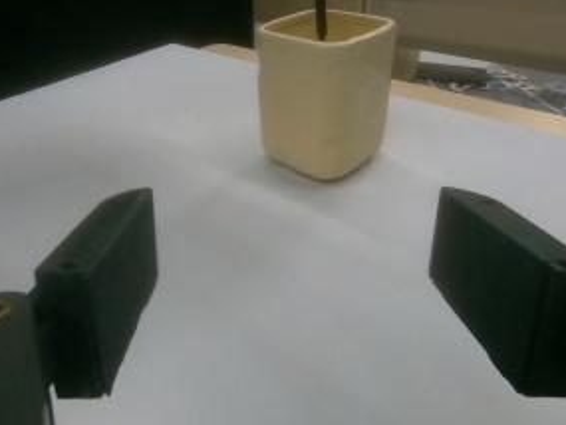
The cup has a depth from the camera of 11 in.
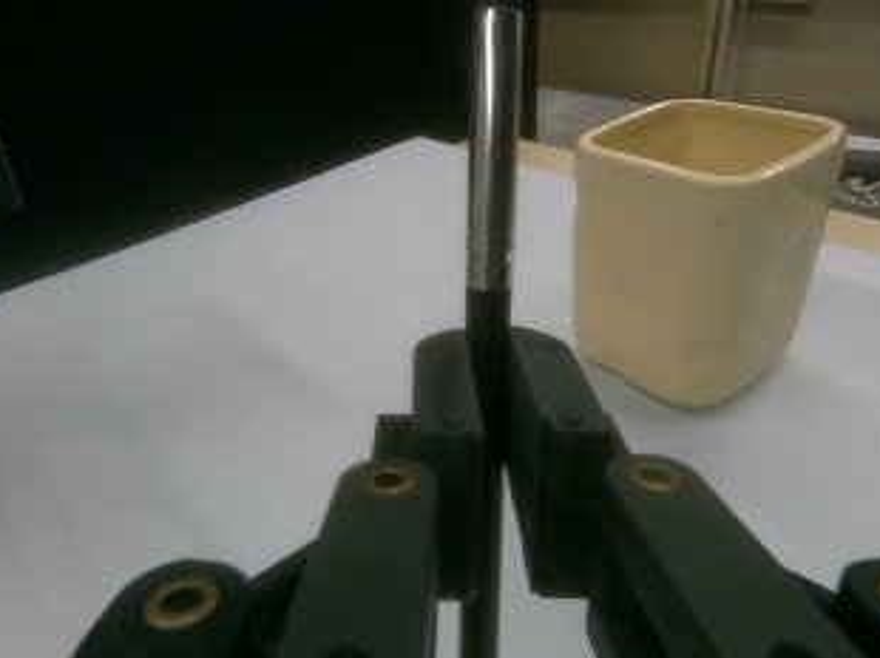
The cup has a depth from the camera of 9 in.
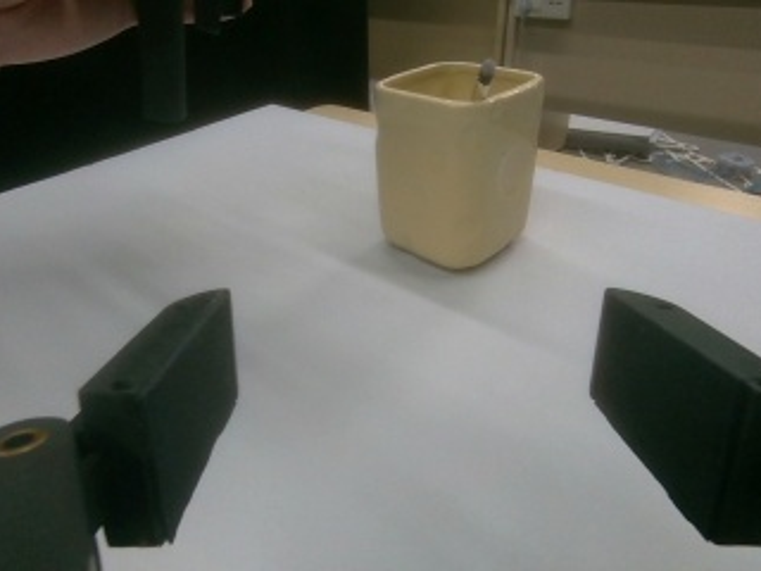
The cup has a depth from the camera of 11 in.
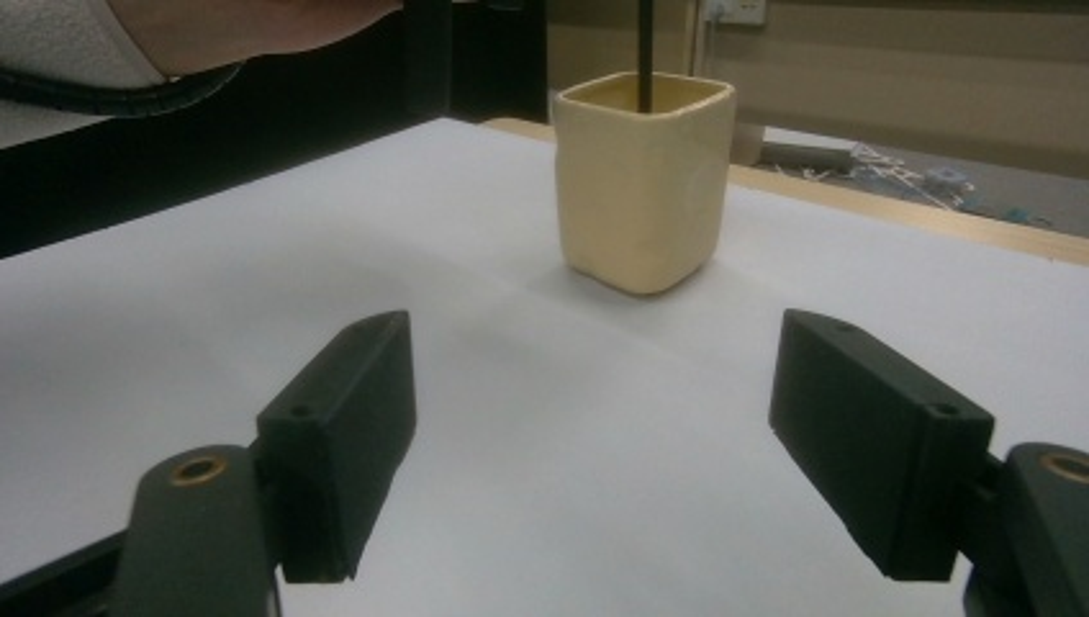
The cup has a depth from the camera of 11 in.
